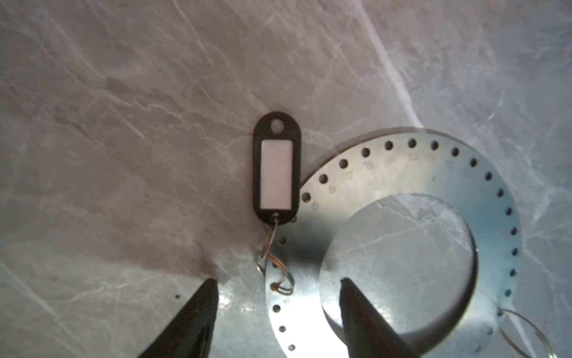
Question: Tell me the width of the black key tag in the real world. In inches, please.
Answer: 0.9 inches, roughly.

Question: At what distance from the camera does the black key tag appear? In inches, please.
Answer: 3.6 inches, roughly.

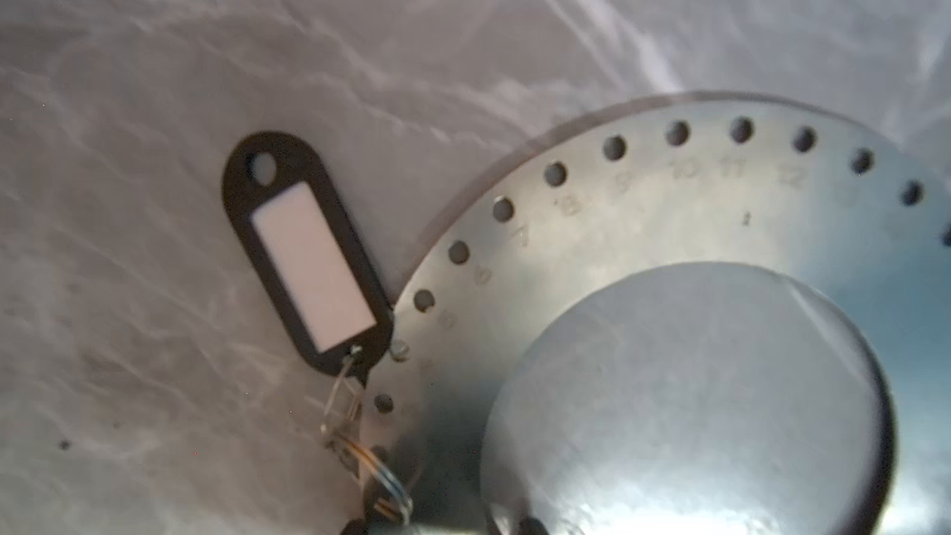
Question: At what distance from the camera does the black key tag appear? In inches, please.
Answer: 3.3 inches, roughly.

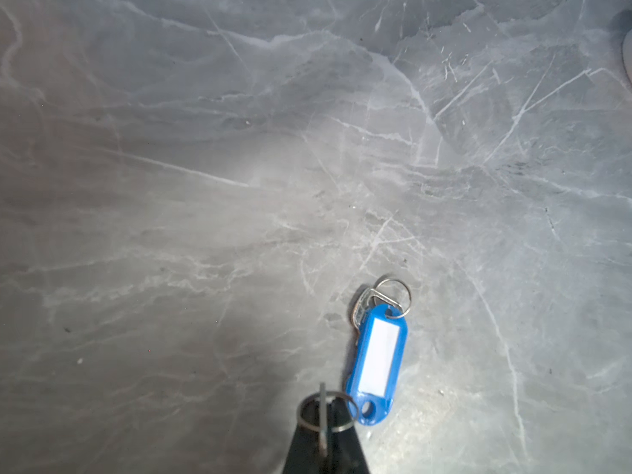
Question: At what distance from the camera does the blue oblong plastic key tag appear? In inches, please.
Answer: 5.1 inches, roughly.

